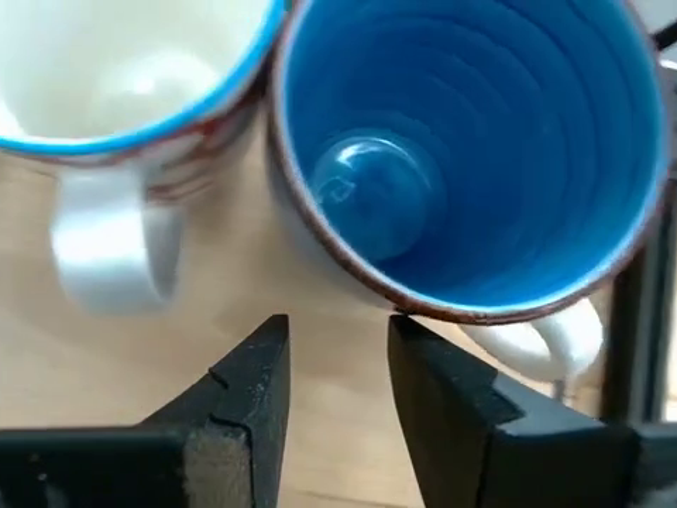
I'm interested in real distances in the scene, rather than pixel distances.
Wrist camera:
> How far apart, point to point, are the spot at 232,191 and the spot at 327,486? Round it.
About 13 centimetres, straight-line.
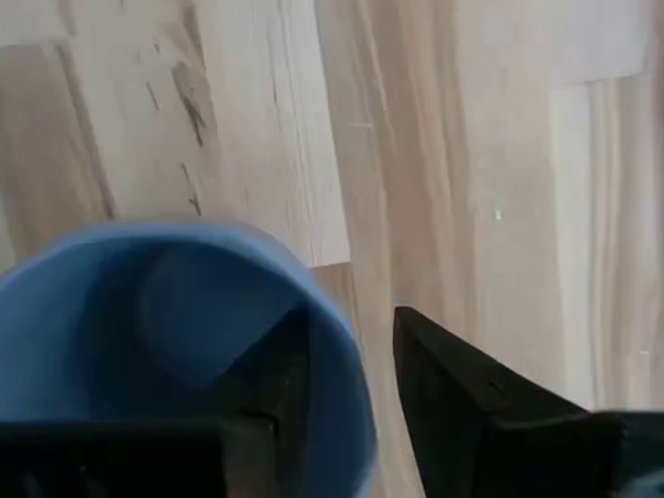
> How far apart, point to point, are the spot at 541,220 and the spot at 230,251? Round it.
About 13 centimetres, straight-line.
